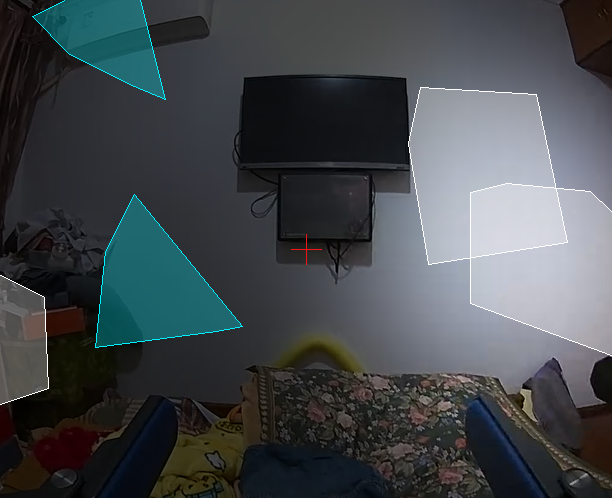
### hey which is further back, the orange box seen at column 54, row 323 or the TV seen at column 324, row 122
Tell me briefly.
Probably the TV.

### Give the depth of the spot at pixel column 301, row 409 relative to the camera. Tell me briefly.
Estimated at 0.76 m.

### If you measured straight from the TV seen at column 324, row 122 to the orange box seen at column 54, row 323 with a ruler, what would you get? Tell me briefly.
Just about 1.39 m.

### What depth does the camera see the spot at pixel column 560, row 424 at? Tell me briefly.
That's 1.30 m.

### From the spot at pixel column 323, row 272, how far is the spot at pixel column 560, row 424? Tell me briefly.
roughly 1.33 m

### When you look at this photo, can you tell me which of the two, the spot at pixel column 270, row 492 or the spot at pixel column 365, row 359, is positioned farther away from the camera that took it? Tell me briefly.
The spot at pixel column 365, row 359 is further.

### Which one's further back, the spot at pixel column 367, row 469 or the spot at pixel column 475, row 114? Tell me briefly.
That would be the spot at pixel column 475, row 114.

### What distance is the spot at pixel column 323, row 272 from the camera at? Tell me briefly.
Estimated at 1.66 m.

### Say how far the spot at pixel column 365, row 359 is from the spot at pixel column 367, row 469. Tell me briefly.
Roughly 1.16 m.

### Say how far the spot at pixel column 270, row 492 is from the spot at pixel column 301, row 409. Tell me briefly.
Best guess: 0.29 m.

